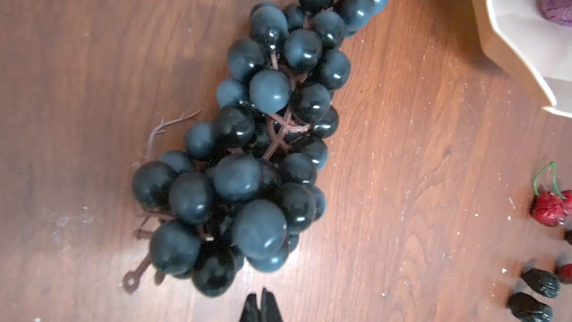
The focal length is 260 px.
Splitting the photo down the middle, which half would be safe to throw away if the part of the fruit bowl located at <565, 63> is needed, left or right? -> Left
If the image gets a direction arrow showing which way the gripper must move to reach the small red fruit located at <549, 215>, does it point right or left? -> Right
